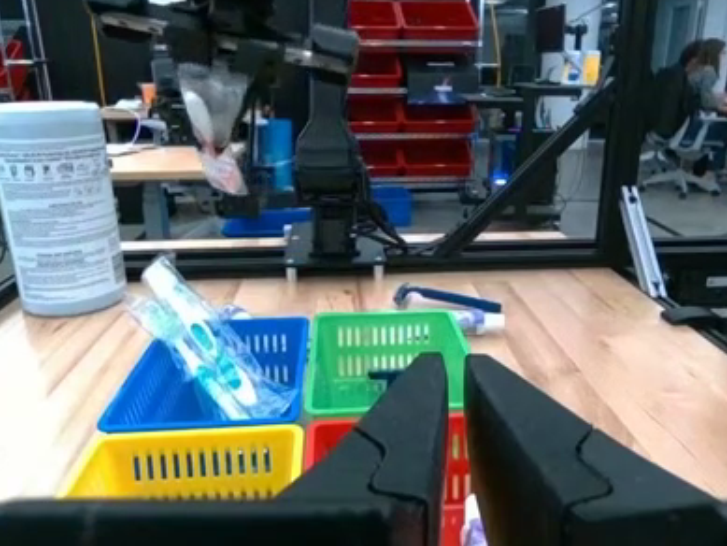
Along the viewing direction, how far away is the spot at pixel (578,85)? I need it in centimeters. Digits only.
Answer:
340.0
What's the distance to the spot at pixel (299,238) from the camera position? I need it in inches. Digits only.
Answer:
32.3
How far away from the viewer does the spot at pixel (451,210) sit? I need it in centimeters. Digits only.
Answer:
394.2
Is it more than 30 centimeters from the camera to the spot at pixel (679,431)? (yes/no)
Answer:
yes
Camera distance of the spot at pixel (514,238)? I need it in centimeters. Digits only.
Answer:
82.8
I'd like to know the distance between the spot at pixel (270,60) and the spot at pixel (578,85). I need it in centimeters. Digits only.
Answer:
338.3
